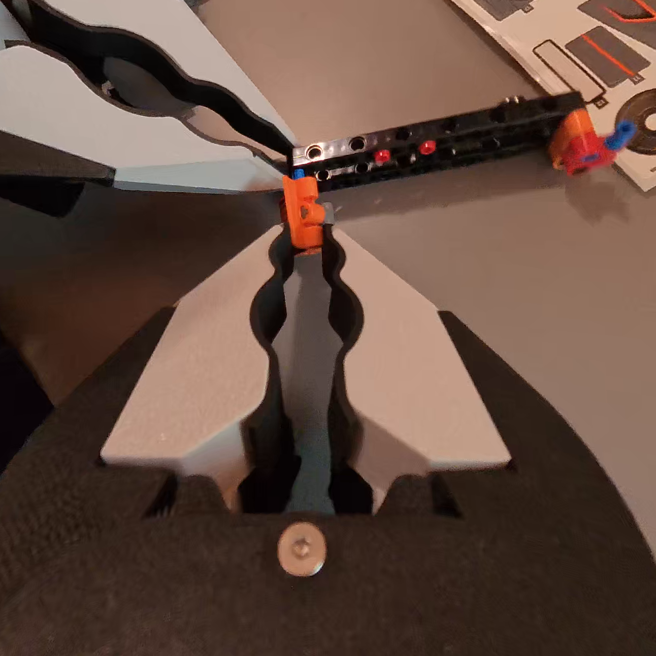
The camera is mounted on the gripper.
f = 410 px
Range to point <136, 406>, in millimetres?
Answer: around 72 millimetres
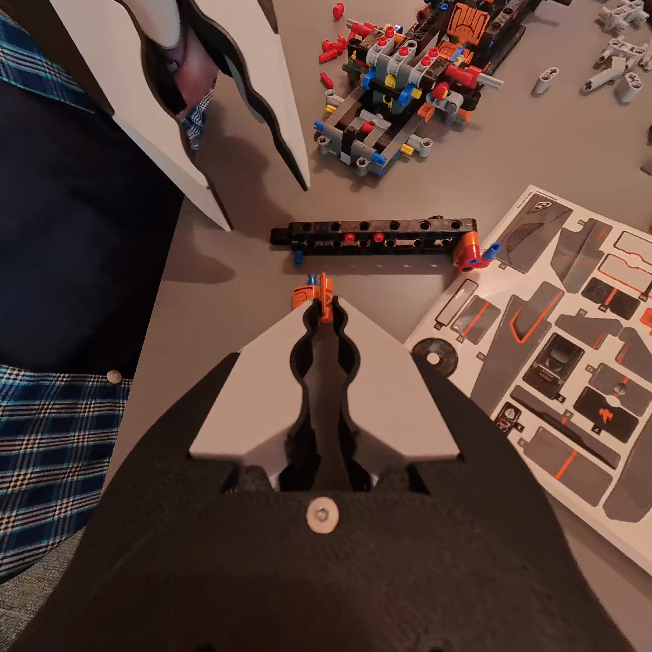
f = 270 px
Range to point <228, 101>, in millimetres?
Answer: around 224 millimetres
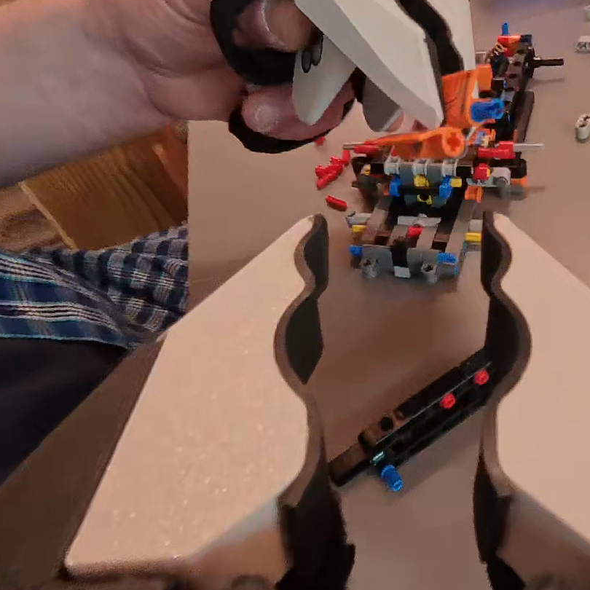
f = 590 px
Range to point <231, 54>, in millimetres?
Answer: around 213 millimetres
